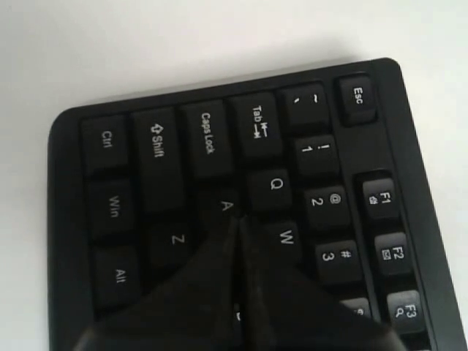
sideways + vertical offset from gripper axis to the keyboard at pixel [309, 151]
2.6cm right, 3.1cm up
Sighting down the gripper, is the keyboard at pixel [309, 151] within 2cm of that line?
nope
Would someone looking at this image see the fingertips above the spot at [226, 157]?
nope
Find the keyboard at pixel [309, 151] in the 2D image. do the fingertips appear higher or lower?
lower
